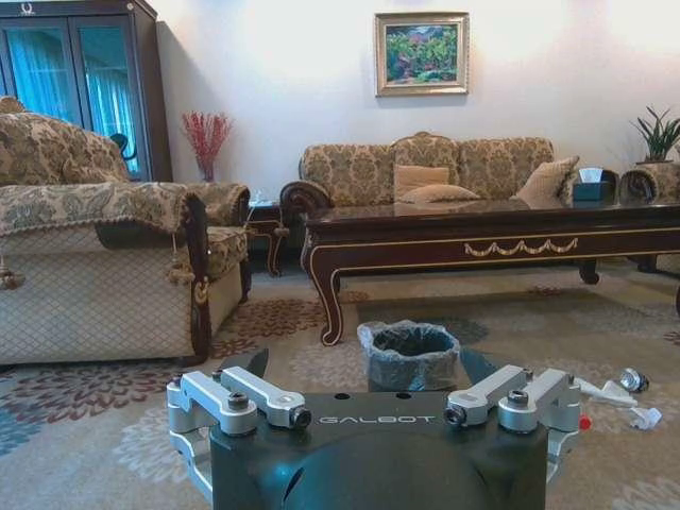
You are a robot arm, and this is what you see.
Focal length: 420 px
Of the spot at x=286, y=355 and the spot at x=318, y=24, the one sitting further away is the spot at x=318, y=24.
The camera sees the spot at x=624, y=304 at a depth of 6.7 ft.
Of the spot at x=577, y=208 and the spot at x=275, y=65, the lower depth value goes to the spot at x=577, y=208.
